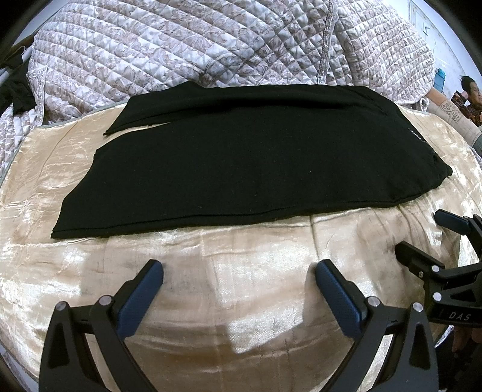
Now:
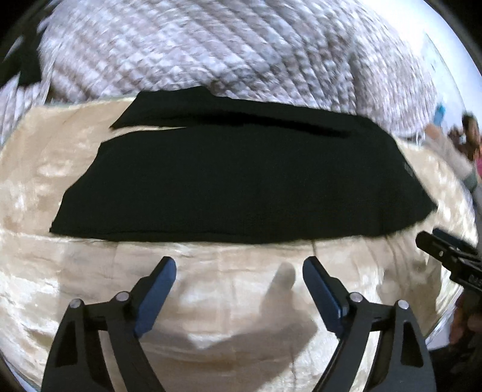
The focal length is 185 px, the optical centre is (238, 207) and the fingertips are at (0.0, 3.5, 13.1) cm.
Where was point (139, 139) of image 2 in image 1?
[131, 140]
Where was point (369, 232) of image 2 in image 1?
[378, 202]
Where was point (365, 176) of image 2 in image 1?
[368, 145]
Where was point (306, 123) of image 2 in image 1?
[300, 99]
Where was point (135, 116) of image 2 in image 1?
[127, 120]
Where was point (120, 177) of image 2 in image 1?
[112, 177]
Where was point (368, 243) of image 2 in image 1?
[378, 214]
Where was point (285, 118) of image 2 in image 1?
[277, 97]
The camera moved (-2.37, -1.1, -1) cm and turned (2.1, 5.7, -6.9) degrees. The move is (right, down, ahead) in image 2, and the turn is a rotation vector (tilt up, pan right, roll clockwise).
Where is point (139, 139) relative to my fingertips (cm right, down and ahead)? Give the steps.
In image 1: (131, 140)
Lens distortion: too large to triangulate
Depth by eye ≈ 19.3 cm
Right of the camera ≈ -12.0 cm
Down from the camera ≈ -8.3 cm
Offset = (right, down, depth) - fingertips = (-12.0, -8.3, 19.3) - (0.0, 3.5, 13.1) = (-12.0, -11.8, 6.2) cm
Is that point where the fingertips would close? no
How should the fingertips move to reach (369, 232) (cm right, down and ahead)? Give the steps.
In image 1: (378, 202)
Lens distortion: too large to triangulate
Depth by eye ≈ 15.3 cm
Right of the camera ≈ 13.4 cm
Down from the camera ≈ 2.6 cm
Offset = (right, down, depth) - fingertips = (13.4, 2.6, 15.3) - (0.0, 3.5, 13.1) = (13.4, -0.9, 2.2) cm
Is that point where the fingertips would close? no
